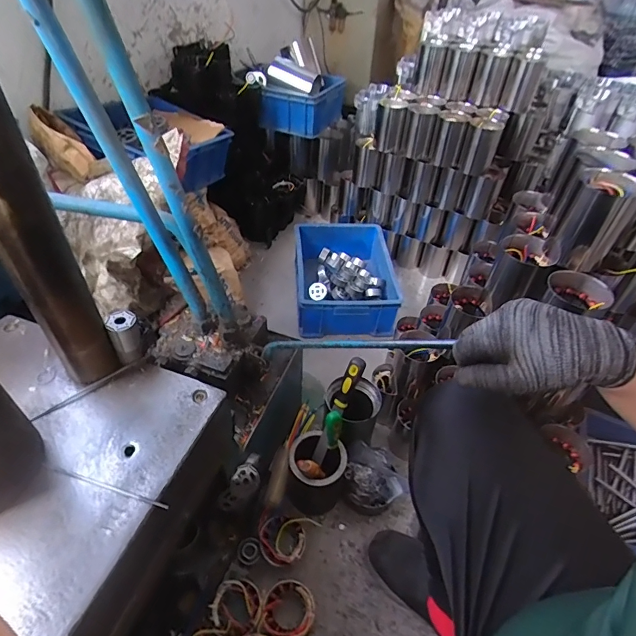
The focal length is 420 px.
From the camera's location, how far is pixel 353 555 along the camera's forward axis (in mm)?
820

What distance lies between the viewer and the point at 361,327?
1.211m

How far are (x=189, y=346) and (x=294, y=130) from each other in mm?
1129

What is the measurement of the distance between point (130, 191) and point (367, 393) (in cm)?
61.2

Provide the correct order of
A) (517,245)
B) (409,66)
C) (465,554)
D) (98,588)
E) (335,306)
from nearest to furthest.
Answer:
(98,588)
(465,554)
(517,245)
(335,306)
(409,66)

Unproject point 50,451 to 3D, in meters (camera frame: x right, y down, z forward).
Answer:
(-0.310, 0.156, 0.484)

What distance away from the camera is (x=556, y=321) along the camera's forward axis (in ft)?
1.297

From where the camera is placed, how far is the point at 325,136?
63.94 inches

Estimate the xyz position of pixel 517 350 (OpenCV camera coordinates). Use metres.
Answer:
(0.186, 0.030, 0.389)

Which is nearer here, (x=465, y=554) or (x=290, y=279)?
(x=465, y=554)

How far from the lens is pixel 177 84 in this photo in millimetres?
1313

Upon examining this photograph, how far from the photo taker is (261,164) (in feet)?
5.217

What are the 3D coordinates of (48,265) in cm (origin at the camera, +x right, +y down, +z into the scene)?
(-28.5, -5.6, 44.1)

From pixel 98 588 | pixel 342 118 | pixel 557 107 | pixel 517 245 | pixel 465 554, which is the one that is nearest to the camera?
pixel 98 588

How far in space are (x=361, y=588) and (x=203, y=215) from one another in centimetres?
97.7

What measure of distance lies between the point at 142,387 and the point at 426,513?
1.312ft

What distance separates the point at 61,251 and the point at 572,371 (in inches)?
20.70

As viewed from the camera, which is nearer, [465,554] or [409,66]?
[465,554]

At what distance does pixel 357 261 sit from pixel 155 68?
3.050 feet

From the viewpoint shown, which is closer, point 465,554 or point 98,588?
point 98,588

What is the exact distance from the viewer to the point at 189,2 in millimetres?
1445

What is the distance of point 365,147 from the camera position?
135.4 cm

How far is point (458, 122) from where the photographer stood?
1189mm
